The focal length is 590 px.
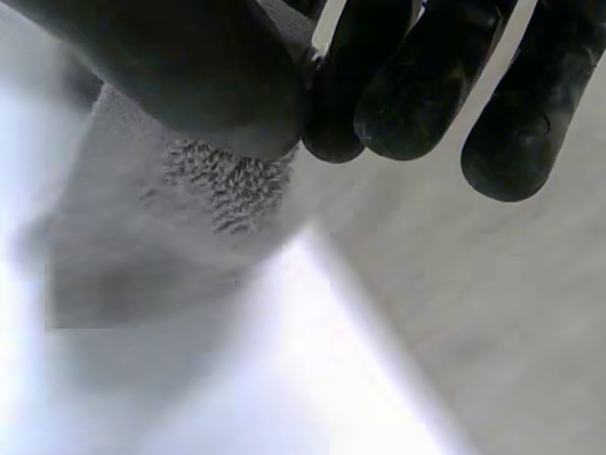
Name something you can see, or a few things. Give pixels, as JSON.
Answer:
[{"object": "towel", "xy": [196, 188]}]

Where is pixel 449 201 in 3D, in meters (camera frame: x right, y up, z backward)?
(0.147, 0.026, -0.581)

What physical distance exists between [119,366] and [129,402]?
0.026 metres

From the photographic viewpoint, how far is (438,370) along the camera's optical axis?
0.588 m

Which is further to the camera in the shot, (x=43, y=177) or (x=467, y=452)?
(x=467, y=452)

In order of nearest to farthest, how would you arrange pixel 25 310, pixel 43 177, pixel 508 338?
pixel 25 310 → pixel 43 177 → pixel 508 338

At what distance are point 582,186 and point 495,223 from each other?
0.085 meters

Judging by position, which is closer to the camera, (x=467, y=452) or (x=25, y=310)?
(x=25, y=310)

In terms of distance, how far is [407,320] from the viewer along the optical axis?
0.607 m

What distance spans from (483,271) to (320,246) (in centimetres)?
18.9

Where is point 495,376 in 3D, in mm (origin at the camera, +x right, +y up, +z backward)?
(184, -142, -556)

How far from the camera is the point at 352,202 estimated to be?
643mm

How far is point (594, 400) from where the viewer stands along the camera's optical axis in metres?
0.506

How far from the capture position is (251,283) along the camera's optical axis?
0.557m

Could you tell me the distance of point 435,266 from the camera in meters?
0.589

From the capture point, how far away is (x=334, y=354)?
1.857 ft

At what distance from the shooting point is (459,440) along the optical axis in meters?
0.576

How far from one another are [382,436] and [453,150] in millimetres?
279
